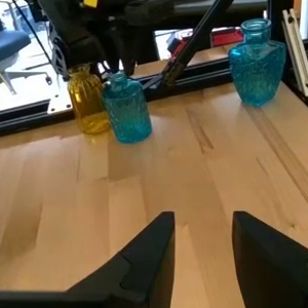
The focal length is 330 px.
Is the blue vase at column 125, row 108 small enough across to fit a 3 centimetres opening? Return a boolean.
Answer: false
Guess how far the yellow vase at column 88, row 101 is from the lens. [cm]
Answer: That's 53.4 centimetres.
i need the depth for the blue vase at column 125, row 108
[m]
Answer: Its depth is about 0.501 metres.
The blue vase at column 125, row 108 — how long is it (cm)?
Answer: Maybe 10.9 centimetres.
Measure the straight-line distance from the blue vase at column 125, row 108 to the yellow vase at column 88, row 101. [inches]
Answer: It comes to 2.9 inches.
